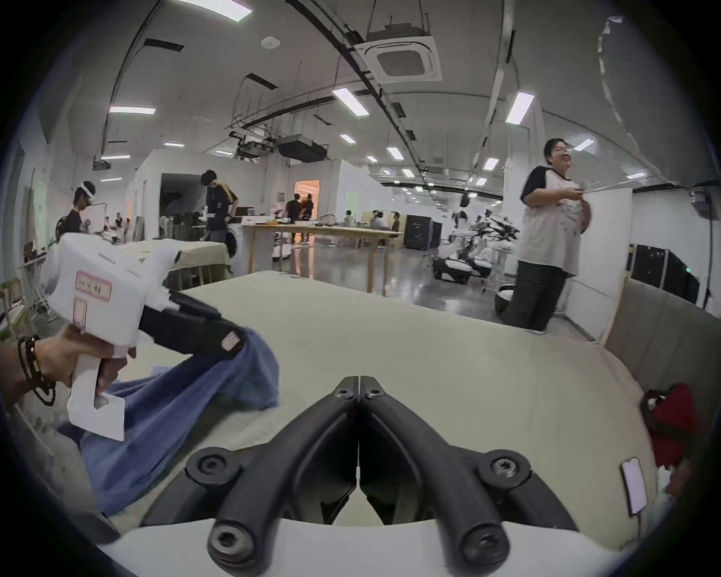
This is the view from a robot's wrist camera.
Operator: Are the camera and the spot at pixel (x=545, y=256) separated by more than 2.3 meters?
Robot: no
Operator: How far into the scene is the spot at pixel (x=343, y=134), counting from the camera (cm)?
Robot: 651.6
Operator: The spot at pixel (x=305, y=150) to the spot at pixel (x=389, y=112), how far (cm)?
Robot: 302.3
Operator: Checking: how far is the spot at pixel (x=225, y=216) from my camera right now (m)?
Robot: 2.269
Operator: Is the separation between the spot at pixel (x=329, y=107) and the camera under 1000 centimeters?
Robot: yes
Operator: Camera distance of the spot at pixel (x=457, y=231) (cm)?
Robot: 324.3
